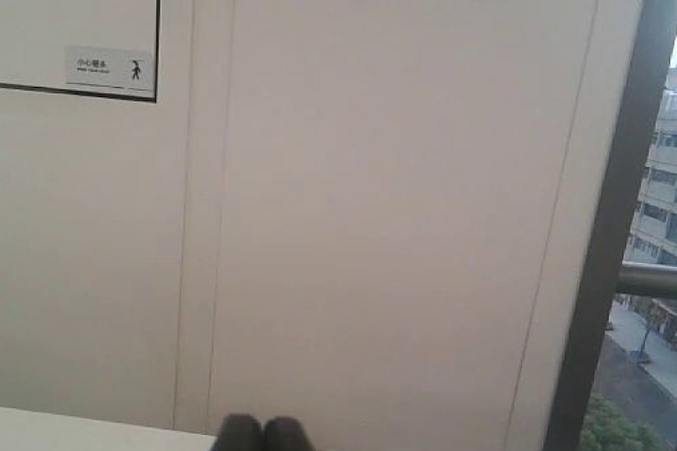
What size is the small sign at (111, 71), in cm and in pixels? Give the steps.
Physical span ≈ 12.3 cm
Edge pixels: (65, 67), (154, 75)
Span in pixels = √((154 − 65)² + (75 − 67)²) = 89 px
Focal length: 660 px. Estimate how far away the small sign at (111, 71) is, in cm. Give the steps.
Depth = focal length × physical span / span in pixels = 660 × 12.3 / 89 = 91.2 cm
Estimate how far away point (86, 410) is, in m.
1.054
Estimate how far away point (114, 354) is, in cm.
101.1
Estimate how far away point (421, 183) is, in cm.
88.3
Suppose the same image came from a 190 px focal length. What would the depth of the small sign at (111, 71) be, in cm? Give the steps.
Depth = focal length × physical span / span in pixels = 190 × 12.3 / 89 = 26.3 cm
